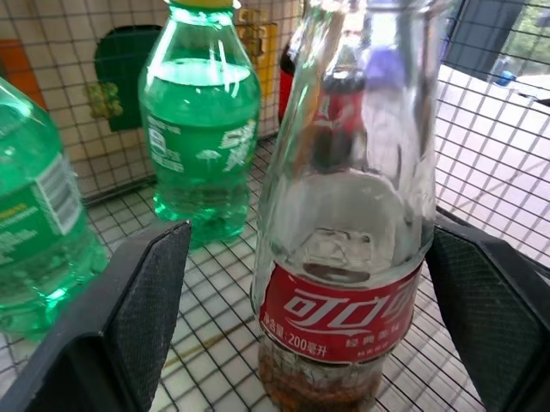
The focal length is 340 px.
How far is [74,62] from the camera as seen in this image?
218 mm

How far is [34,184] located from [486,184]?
0.346 m

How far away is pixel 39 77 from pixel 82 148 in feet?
0.173

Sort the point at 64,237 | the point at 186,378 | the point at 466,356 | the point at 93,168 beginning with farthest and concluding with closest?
the point at 93,168, the point at 186,378, the point at 64,237, the point at 466,356

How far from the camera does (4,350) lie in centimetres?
16.6

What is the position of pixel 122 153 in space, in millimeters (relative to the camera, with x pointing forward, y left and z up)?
(265, 120, 43)

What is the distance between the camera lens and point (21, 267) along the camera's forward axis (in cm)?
12.7

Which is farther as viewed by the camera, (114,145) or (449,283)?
(114,145)

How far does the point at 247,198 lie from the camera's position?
0.226 metres

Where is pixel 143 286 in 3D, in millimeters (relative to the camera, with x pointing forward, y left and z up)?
(67, 26, -16)

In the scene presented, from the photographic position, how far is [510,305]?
0.208ft

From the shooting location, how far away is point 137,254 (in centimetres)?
7.3

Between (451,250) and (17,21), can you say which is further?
(17,21)

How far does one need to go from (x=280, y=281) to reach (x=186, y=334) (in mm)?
113

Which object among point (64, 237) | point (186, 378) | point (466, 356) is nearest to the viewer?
point (466, 356)

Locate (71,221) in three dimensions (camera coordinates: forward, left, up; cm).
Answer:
(13.6, 8.3, -0.5)

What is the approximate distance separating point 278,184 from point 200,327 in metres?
0.130

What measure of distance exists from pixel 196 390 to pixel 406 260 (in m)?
0.130

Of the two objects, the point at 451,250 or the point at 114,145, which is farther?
the point at 114,145

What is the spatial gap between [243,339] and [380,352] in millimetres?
100

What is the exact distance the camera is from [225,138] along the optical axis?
0.173 metres

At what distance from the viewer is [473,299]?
0.072 m

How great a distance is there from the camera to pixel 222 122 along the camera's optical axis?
16.7cm
